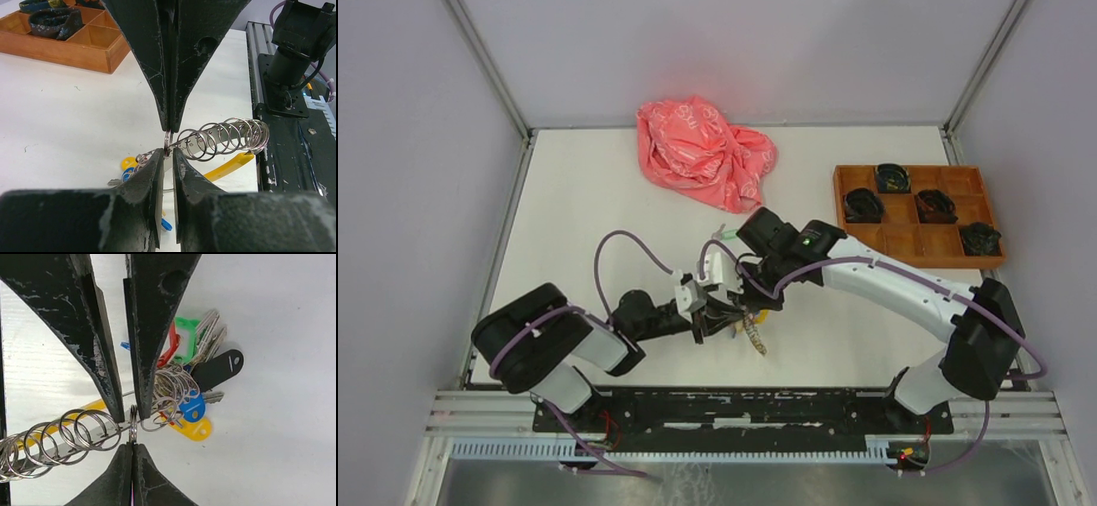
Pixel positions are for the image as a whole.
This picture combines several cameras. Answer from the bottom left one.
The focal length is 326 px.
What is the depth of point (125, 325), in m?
0.250
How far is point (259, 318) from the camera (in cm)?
24.5
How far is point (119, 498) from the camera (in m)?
0.084
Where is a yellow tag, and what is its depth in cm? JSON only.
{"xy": [193, 429], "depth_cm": 27.4}
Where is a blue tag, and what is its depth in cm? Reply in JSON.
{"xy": [191, 409], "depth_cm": 25.1}
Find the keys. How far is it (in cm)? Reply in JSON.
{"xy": [208, 327], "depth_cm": 24.7}
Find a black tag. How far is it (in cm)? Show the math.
Pixel: (218, 366)
Opposite edges: (213, 358), (225, 379)
Size in pixels = √((225 − 213)² + (379 − 358)²) = 24 px
Real size ≈ 2.0 cm
Distance from the camera = focal length × real size / size in pixels = 326 × 2.0 / 24 = 27.2 cm
